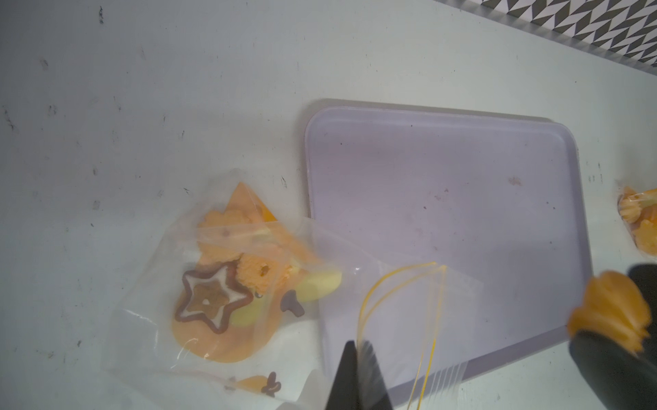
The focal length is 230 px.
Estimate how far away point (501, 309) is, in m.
0.285
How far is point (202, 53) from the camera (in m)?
0.205
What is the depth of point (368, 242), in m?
0.237
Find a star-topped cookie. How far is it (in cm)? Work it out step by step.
Location: (215, 294)
Edge pixels: (184, 290), (249, 302)
Apparent size = sqrt((249 - 184)**2 + (302 - 290)**2) = 66 px
Real size ~ 5.0 cm
Distance = focal length * real size / apparent size = 230 * 5.0 / 66 = 17.4 cm
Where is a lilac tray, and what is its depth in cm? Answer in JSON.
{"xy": [455, 190], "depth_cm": 28.0}
